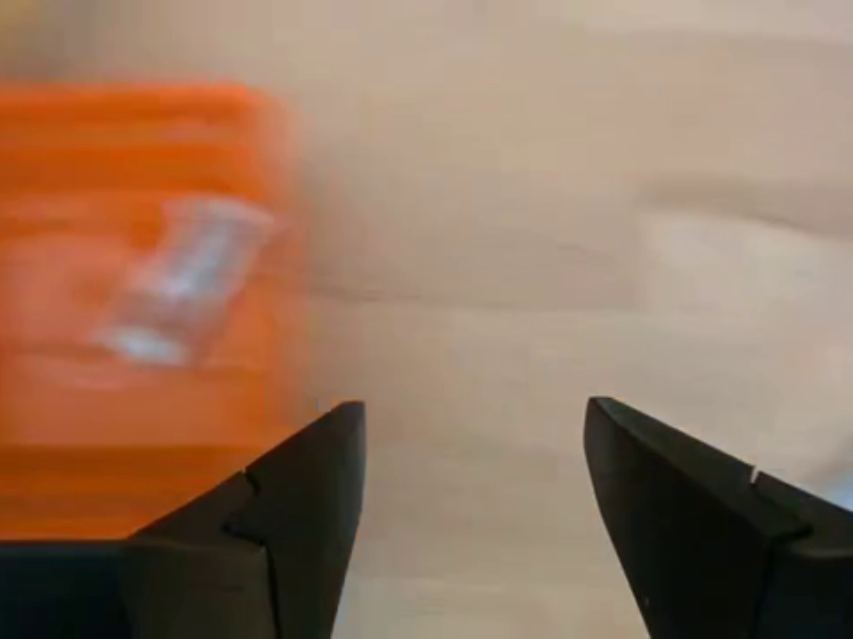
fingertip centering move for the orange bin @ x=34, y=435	0.14 m left; 0.05 m down
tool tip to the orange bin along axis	0.07 m
